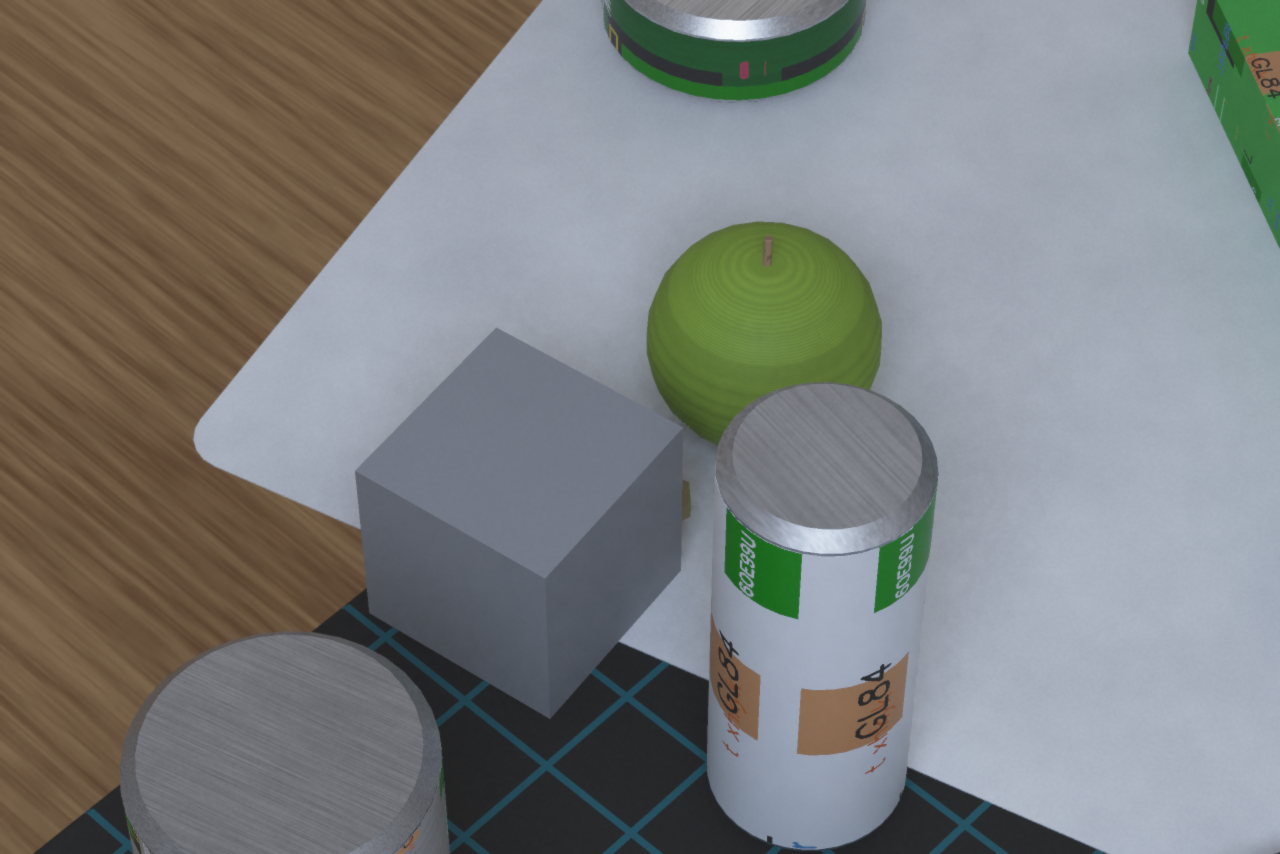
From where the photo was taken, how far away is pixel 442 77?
2.167 meters

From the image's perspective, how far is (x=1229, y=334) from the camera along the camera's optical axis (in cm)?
99.6

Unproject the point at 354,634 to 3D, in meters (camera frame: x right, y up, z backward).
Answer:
(-0.079, -0.057, -0.925)

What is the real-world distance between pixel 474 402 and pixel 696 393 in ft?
0.229

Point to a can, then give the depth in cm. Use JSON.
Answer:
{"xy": [817, 611], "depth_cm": 79.4}

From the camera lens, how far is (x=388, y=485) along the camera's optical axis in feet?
2.881

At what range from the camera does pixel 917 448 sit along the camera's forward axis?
2.601 feet

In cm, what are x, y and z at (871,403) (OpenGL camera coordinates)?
(5.6, 0.6, -80.2)

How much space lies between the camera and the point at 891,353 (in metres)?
0.991

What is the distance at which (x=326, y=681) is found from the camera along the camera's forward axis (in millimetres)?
779

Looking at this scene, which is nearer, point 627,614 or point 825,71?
point 627,614

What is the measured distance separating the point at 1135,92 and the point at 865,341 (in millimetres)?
179

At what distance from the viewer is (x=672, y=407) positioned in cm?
94.7

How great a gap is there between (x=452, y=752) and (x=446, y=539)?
0.205ft

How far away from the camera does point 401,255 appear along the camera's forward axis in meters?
1.017

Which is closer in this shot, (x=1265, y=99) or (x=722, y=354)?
(x=722, y=354)

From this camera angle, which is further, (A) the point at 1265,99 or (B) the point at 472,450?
(A) the point at 1265,99

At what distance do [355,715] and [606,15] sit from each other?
14.16 inches
